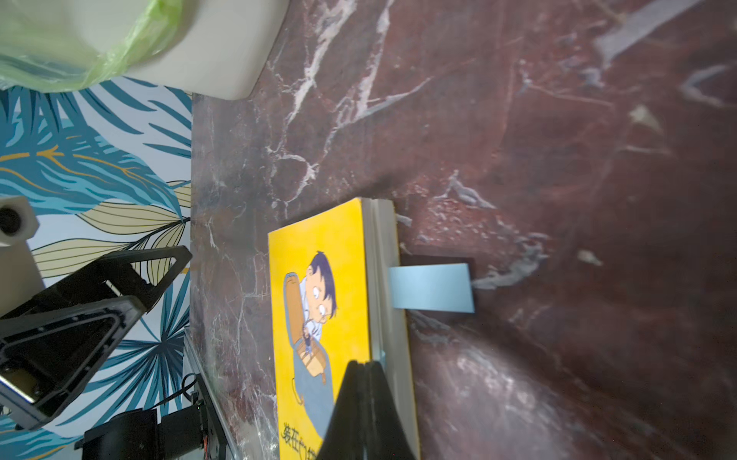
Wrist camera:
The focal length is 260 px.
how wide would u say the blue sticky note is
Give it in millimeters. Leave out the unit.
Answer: 20
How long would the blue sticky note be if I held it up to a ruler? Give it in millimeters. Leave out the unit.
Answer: 40
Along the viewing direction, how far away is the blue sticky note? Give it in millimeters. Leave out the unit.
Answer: 119
